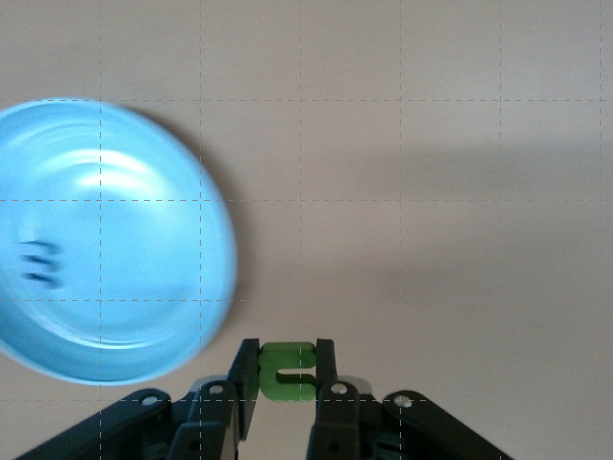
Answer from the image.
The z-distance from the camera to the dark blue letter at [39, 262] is twenty-seven centimetres.
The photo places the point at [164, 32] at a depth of twenty-four centimetres.
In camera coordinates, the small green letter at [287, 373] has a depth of fifteen centimetres.
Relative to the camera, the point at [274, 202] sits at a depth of twenty-six centimetres.
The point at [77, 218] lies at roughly twenty-six centimetres from the camera.
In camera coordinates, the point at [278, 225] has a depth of twenty-seven centimetres.
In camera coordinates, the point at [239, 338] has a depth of twenty-nine centimetres.
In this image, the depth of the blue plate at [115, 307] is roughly twenty-eight centimetres.
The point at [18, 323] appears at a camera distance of twenty-seven centimetres.
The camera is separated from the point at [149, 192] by twenty-six centimetres.
